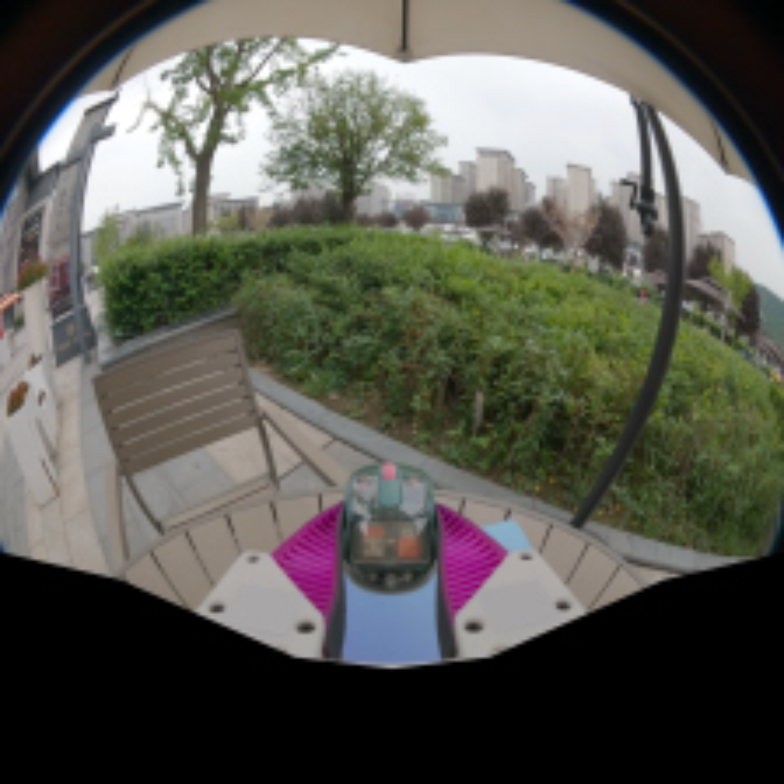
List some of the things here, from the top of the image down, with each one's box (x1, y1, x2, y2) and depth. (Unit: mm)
green hedge: [98, 228, 360, 340]; 2218 mm
brown slatted chair: [94, 329, 346, 564]; 716 mm
light blue paper: [483, 518, 532, 553]; 367 mm

